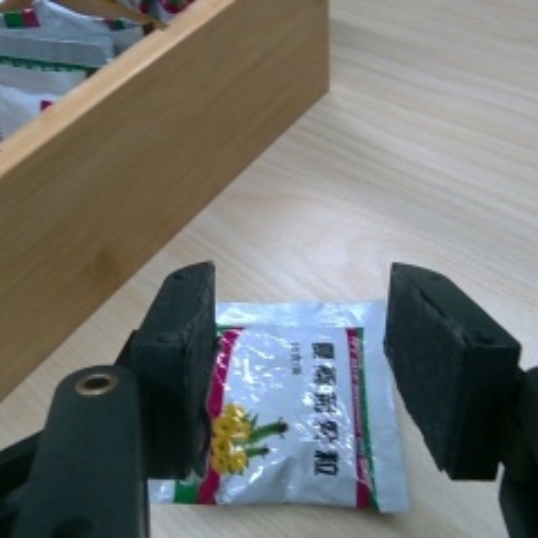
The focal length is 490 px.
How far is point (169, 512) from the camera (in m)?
0.151
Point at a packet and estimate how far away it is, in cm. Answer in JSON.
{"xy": [301, 400], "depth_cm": 15.3}
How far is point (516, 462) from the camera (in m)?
0.069
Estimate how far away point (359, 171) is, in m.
0.216
